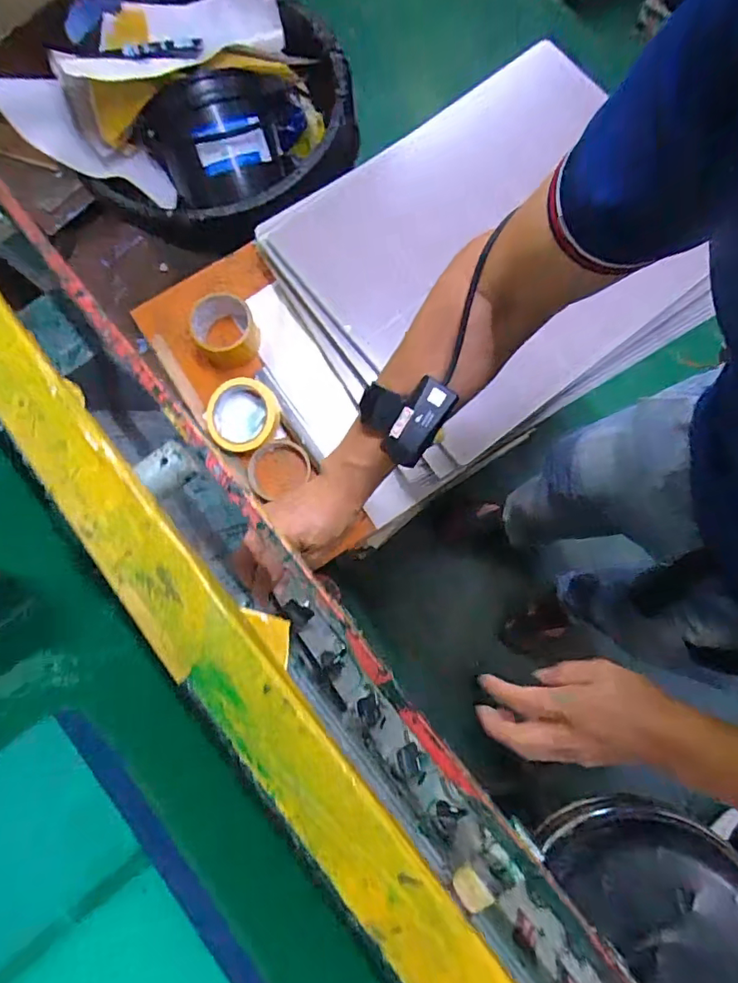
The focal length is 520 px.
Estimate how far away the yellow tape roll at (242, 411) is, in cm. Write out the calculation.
Edges: (242, 377), (242, 455)
Real size ≈ 10.7 cm
Apparent size = 455 − 377 = 78 px
Depth = focal length × real size / apparent size = 520 × 10.7 / 78 = 71.3 cm
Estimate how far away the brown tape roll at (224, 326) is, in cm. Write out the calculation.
Edges: (224, 293), (224, 368)
Real size ≈ 10.5 cm
Apparent size = 368 − 293 = 75 px
Depth = focal length × real size / apparent size = 520 × 10.5 / 75 = 72.8 cm
